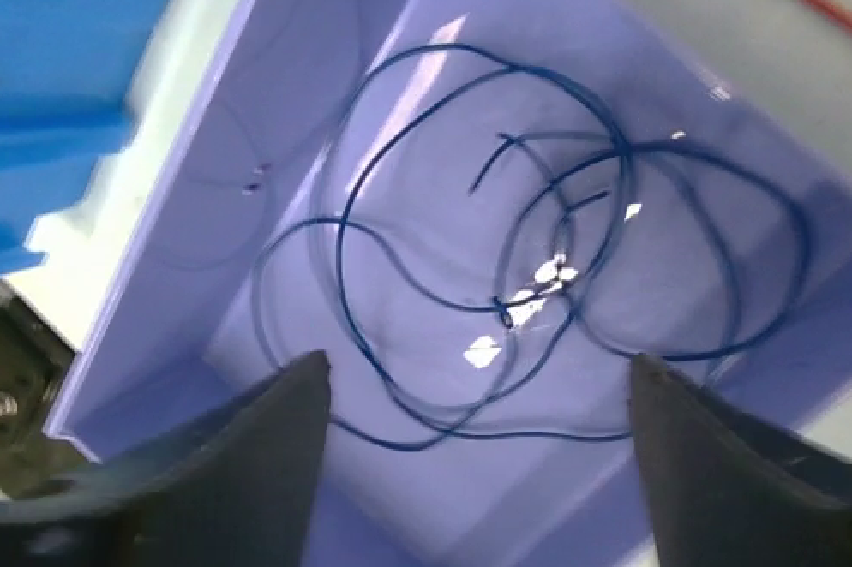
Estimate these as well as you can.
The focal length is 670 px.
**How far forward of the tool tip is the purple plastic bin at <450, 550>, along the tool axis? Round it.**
1 centimeter

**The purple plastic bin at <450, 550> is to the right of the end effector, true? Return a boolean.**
false

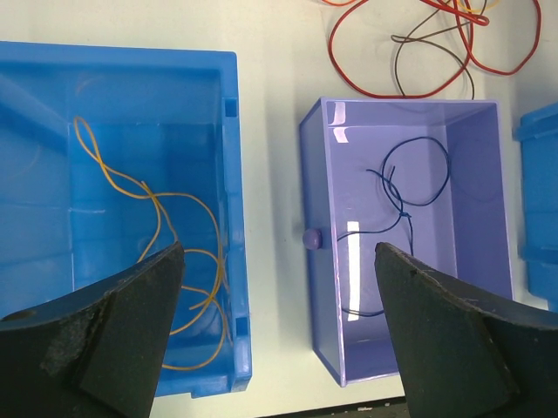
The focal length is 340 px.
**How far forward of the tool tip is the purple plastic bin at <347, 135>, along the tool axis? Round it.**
20 centimeters

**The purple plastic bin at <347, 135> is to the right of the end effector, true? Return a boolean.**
true

